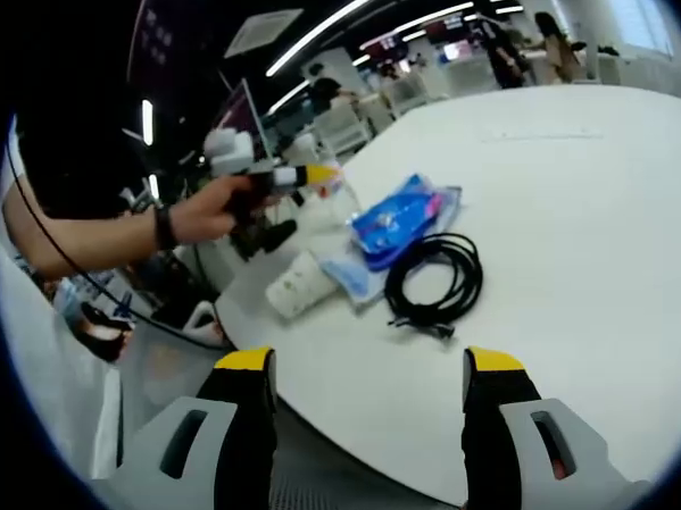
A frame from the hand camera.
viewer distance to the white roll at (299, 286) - 0.29 m
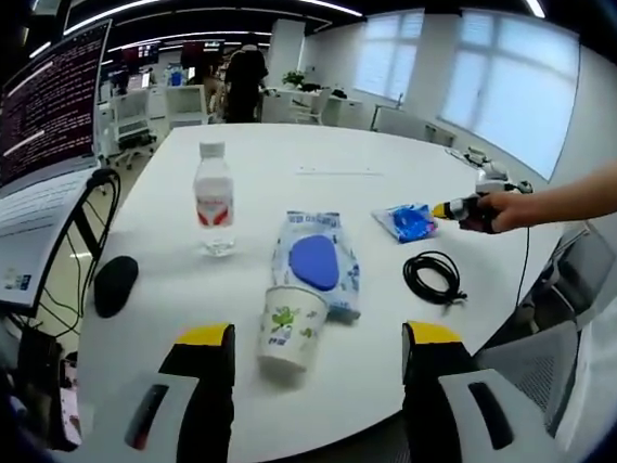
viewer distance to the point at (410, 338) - 0.09 m
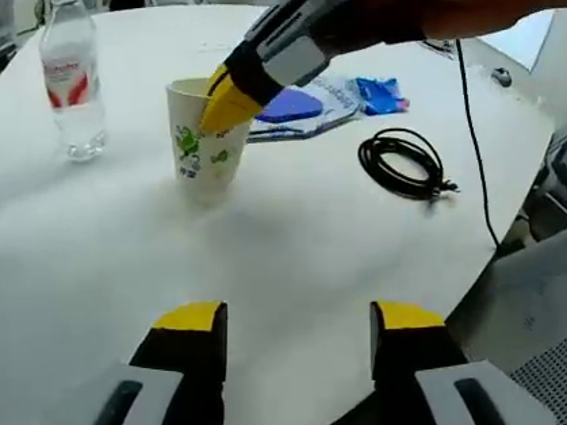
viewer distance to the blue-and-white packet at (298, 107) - 0.35 m
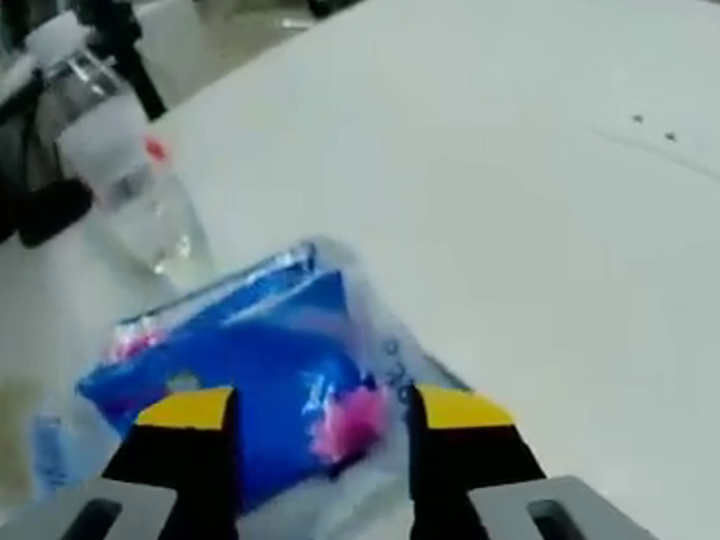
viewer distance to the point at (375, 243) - 0.24 m
